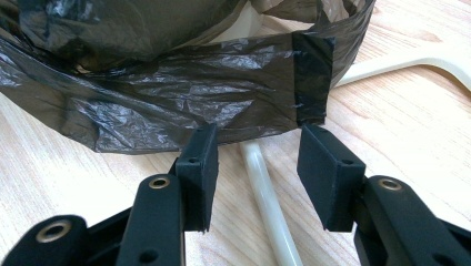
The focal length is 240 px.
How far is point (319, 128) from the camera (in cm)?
9.5
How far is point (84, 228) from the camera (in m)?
0.055
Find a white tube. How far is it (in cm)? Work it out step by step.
Location: (262, 184)
Opposite edges: (259, 208), (276, 201)
Size in pixels = sqrt((276 - 259)^2 + (208 - 201)^2) = 18 px
Physical size ≈ 1.1 cm
Depth = focal length * physical size / size in pixels = 240 * 1.1 / 18 = 14.7 cm
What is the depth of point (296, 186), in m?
0.141
